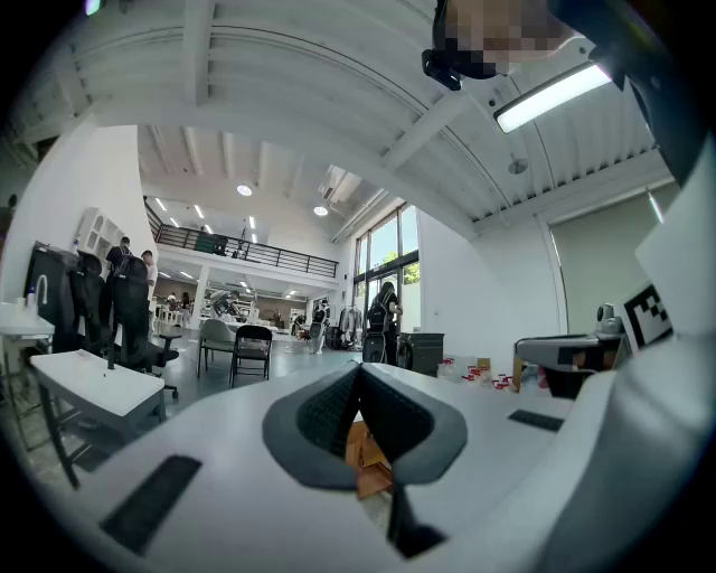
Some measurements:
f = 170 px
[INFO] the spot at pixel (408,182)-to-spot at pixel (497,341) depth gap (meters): 0.28
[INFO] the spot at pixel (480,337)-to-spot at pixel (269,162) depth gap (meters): 2.22
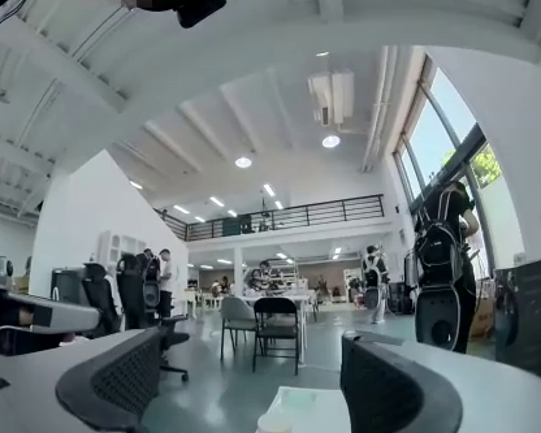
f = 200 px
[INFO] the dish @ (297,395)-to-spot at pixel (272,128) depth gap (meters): 5.29
